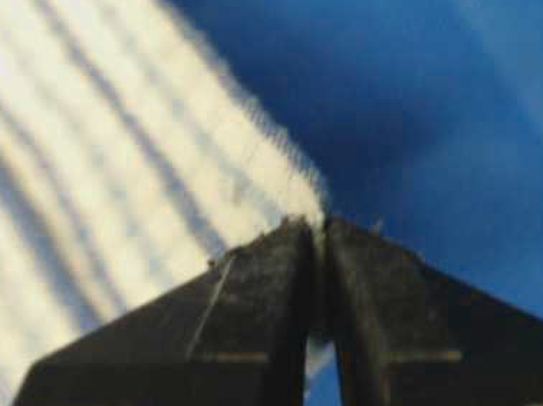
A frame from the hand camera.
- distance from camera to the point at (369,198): 24.7 centimeters
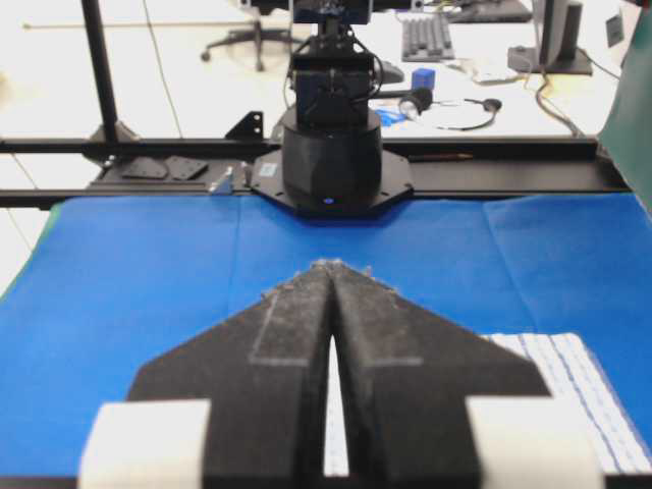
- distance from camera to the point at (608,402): 52.2 centimeters
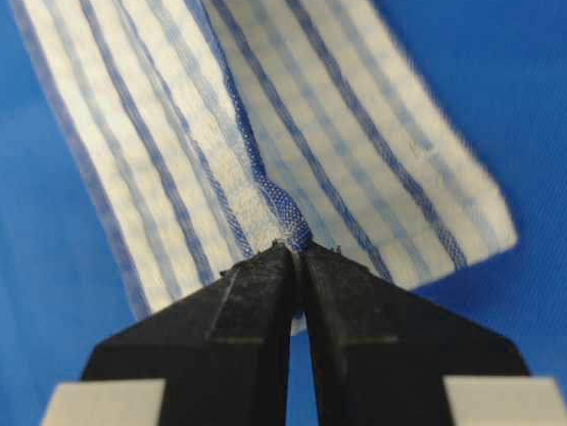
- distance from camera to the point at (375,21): 25.8 centimeters
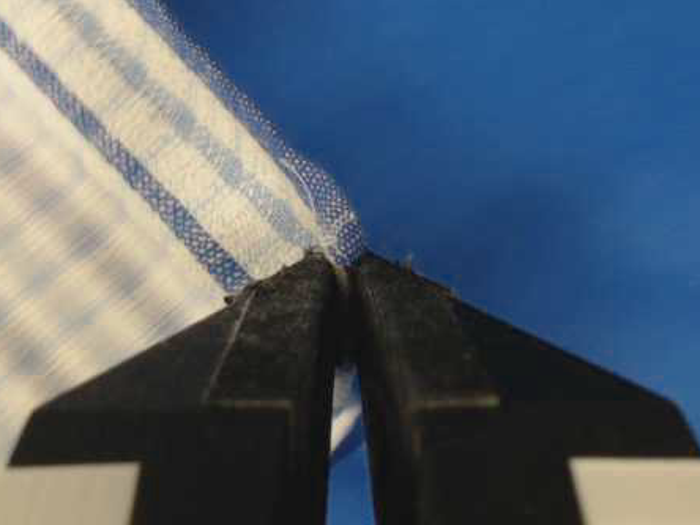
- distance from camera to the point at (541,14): 24.3 centimeters
